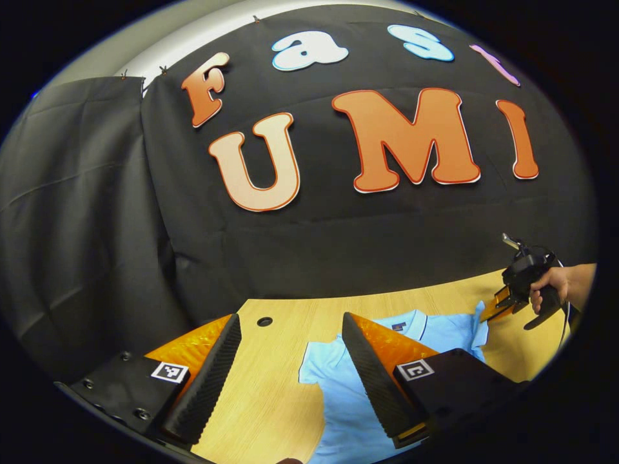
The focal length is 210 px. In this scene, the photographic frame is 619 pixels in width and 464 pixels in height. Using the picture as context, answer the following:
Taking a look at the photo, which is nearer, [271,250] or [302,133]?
[302,133]

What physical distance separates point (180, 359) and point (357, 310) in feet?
1.936

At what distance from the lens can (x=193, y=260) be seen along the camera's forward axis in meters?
0.672

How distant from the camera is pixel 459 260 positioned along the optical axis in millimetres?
516

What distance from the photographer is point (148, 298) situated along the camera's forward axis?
0.533 m

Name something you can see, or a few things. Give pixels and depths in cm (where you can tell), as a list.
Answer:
- light blue polo shirt [342,399]
- black cloth wall [329,232]: 58.6 cm

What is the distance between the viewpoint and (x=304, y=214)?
0.580m

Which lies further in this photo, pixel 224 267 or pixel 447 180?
pixel 224 267

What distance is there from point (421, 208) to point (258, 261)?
0.533 meters

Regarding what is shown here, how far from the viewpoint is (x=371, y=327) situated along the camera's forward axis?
4.82 inches

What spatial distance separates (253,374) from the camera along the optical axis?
1.215ft

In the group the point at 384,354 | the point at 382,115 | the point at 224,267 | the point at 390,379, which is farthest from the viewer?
the point at 224,267

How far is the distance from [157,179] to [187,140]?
0.202 m

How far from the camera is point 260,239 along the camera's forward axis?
25.13 inches

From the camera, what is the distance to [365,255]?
58.9 centimetres

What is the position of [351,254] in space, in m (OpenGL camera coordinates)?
(0.126, -0.074, -0.598)

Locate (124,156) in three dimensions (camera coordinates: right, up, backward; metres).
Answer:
(-0.686, 0.336, -0.490)

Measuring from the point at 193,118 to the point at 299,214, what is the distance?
0.558m
